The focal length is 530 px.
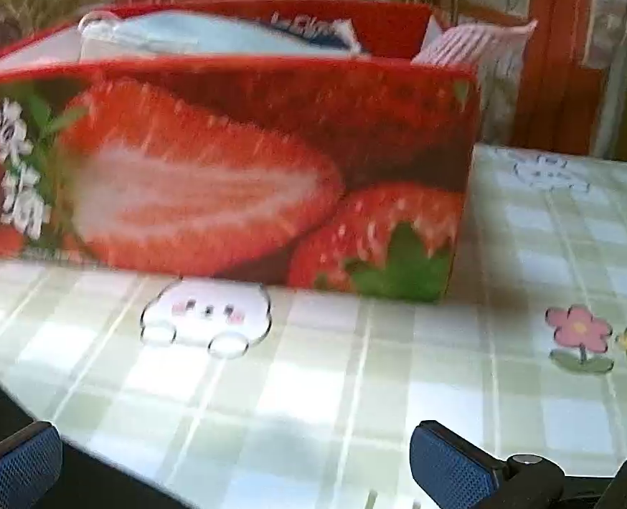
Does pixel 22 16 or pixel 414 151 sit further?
pixel 22 16

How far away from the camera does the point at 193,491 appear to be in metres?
0.20

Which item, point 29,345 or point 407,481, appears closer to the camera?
point 407,481

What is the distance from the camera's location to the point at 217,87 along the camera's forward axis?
0.24 metres

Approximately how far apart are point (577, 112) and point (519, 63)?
3.34 inches

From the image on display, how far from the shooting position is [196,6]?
0.43 meters

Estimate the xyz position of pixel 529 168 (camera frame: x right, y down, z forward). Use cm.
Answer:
(19.7, -8.0, 45.6)

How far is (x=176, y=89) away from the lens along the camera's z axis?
0.790 feet

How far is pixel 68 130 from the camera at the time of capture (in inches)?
10.24

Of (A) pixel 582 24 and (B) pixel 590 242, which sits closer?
(B) pixel 590 242

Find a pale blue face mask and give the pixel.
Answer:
(204, 34)

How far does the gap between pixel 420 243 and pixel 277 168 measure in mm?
81

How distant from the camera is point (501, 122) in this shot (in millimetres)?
581

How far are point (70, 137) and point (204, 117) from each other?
7.8 centimetres

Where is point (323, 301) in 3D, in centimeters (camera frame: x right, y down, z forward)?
(0.6, 2.6, 29.3)

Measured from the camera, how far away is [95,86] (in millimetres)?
244

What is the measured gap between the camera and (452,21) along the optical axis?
1.761 feet

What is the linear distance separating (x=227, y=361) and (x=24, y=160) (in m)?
0.17
